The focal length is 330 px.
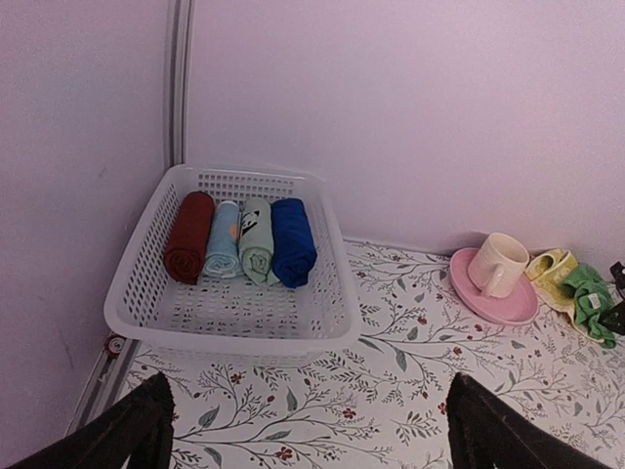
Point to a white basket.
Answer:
[234,337]

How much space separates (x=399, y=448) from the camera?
315 millimetres

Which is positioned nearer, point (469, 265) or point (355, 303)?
point (355, 303)

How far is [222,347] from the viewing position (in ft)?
0.929

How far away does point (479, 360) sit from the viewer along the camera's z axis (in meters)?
0.433

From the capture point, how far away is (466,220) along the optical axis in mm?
606

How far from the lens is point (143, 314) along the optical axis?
1.139 ft

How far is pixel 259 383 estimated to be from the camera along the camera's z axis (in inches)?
14.22

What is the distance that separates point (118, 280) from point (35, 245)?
0.100m

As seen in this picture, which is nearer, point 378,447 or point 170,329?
point 378,447

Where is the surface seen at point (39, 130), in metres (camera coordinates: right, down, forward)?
(-0.233, -0.086, 0.213)

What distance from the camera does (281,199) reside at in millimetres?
569

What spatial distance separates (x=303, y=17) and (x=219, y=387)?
1.664 ft

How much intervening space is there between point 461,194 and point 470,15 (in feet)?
1.053

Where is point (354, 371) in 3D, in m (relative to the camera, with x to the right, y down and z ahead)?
(0.056, 0.180, 0.395)

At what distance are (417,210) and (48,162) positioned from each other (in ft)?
1.875

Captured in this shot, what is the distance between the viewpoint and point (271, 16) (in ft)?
1.376

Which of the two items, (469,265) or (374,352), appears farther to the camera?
(469,265)
